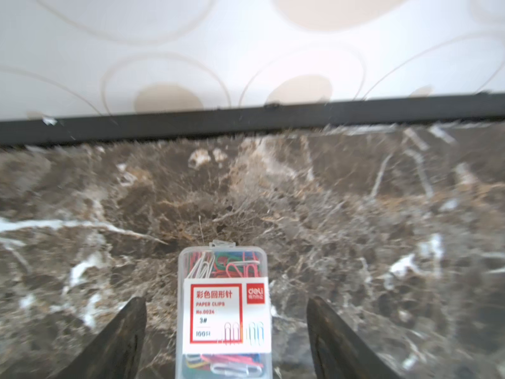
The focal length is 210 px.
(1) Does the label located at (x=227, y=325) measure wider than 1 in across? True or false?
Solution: true
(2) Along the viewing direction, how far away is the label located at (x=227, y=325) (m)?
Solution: 0.117
